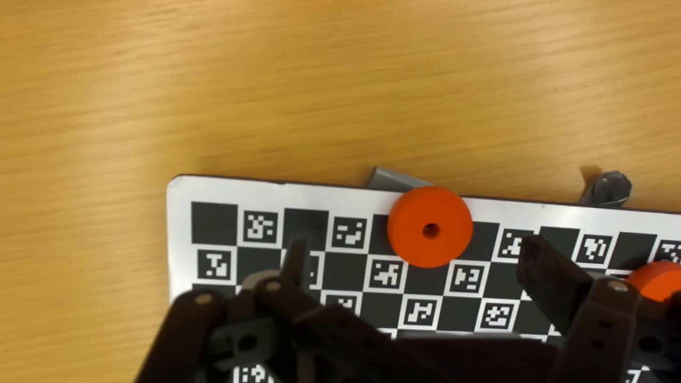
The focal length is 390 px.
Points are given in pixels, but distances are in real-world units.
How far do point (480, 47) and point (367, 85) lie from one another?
0.181 feet

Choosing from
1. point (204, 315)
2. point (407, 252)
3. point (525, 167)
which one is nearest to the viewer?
point (204, 315)

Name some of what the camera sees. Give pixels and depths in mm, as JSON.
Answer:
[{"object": "orange disc", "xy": [430, 228], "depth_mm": 178}]

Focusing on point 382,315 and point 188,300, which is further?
point 382,315

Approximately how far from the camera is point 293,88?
0.594ft

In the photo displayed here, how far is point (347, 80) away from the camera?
0.182 meters

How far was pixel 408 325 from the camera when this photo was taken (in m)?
0.198

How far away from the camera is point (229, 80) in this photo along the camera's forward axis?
17.8cm

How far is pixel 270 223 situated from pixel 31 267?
0.124m

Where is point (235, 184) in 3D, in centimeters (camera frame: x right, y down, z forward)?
(-4.6, -0.4, 17.0)

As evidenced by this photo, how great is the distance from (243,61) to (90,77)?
6.8 cm

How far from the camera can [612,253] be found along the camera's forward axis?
7.54 inches

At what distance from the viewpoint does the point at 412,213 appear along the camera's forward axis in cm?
17.0

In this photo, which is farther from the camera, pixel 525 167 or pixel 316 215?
pixel 525 167

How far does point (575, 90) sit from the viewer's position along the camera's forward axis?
190 millimetres

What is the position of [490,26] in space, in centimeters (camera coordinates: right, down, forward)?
(6.9, -7.7, 18.0)

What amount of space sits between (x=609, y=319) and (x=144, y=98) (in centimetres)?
19.1

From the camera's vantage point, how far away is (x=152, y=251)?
0.641 ft
